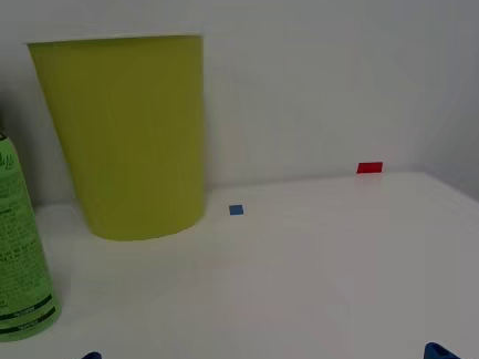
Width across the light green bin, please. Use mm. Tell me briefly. Close to 168 millimeters.
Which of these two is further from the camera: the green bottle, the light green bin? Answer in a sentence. That's the light green bin.
